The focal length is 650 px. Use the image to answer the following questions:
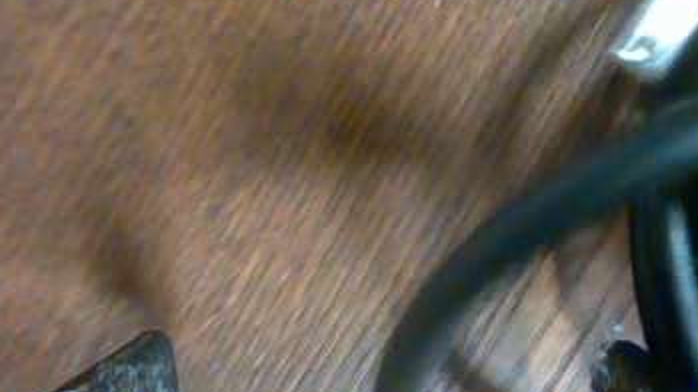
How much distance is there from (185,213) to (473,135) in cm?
4.9

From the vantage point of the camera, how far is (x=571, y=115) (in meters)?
0.10

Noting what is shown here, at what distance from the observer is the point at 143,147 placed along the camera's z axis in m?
0.11

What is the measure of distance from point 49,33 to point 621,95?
92 millimetres

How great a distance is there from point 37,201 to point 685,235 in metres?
0.10

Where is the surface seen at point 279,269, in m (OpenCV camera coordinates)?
(-0.011, 0.012, 0.112)

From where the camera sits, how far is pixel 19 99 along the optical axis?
0.350 ft

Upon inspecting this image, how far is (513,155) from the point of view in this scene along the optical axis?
106mm

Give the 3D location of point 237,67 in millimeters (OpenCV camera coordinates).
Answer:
(-18, -21, 104)

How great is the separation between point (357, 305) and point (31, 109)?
6.2 cm

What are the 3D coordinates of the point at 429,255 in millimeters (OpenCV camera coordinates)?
(14, 10, 111)

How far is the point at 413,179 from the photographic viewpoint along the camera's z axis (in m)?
0.11

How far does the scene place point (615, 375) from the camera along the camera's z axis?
0.311 feet

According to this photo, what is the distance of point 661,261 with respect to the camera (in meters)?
0.08

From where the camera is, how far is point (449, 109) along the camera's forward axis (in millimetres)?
104

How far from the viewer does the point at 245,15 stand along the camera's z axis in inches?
4.01

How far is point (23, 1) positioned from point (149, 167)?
3.2cm

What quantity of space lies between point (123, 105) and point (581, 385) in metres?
0.09
